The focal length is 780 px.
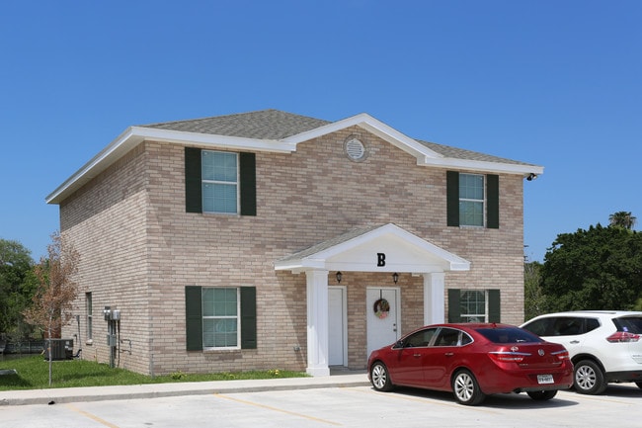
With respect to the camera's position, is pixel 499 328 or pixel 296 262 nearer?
pixel 499 328

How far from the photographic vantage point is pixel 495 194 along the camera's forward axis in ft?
74.3

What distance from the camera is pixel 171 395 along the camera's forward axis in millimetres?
15195

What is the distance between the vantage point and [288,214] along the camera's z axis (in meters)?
19.7

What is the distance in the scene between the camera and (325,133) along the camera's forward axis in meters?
20.2

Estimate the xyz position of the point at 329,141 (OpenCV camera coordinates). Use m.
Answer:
(0.22, -1.89, 20.41)

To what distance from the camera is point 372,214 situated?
20969 mm

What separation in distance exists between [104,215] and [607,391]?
13747mm

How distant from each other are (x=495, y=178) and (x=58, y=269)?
485 inches

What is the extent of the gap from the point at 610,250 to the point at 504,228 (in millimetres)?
25922

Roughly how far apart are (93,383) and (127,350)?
2652mm

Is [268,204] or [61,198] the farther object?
[61,198]

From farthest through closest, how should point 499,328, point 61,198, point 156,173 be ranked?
point 61,198
point 156,173
point 499,328

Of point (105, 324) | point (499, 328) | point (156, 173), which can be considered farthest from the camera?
point (105, 324)

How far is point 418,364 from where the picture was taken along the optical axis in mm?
14438

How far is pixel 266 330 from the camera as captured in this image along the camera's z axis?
62.5ft

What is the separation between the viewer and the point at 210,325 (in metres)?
18.6

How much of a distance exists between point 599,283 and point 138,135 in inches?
1375

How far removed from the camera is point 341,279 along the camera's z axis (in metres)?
20.2

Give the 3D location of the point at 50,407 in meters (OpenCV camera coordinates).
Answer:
(-4.74, 3.40, 13.64)

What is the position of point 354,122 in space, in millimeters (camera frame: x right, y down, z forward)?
(875, -2428, 20531)

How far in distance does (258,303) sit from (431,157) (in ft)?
20.9

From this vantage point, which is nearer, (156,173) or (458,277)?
(156,173)
